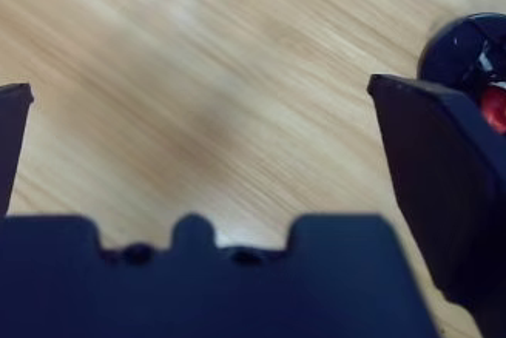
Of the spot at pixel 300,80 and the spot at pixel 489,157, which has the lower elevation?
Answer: the spot at pixel 300,80
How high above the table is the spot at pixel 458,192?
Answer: roughly 22.3 centimetres
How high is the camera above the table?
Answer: roughly 30.6 centimetres
